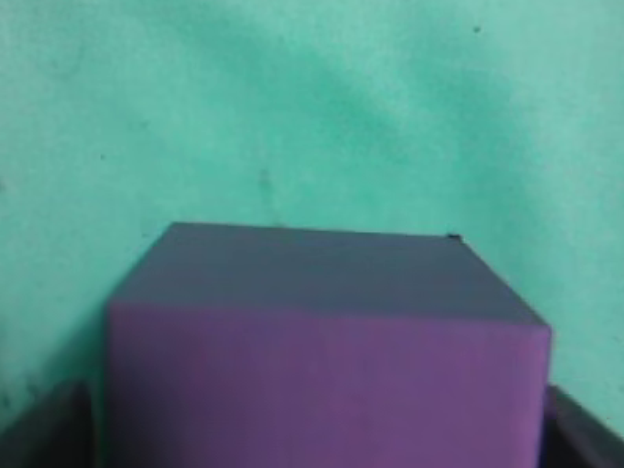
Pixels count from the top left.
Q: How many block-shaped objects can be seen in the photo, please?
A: There is one block-shaped object.
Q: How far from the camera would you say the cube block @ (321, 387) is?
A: 10.0 centimetres
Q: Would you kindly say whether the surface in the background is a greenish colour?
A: Yes, it is.
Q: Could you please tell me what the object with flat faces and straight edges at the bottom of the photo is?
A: It appears to be a purple block with a darker top face.
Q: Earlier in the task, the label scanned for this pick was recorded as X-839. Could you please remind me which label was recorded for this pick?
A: X-839
